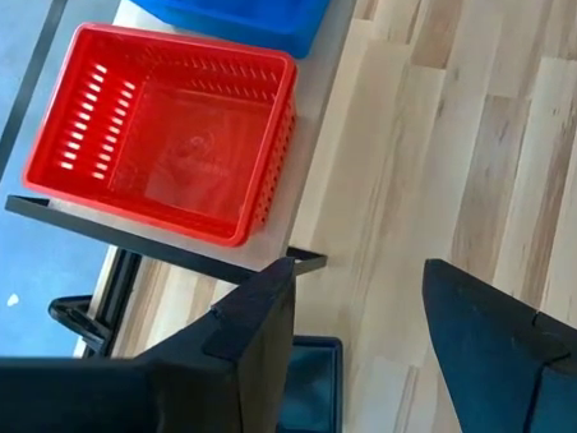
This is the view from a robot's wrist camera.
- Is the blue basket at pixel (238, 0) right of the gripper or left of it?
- Left
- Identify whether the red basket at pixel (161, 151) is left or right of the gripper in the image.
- Left
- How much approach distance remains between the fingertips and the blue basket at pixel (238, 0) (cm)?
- Around 26.5 centimetres
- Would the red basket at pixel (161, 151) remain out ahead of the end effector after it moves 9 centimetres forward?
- Yes
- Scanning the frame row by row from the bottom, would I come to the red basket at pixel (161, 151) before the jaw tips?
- No
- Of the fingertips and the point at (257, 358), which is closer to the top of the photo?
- The fingertips
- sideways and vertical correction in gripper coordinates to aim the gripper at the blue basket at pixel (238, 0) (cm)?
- Left: 8.4 centimetres, then up: 9.8 centimetres
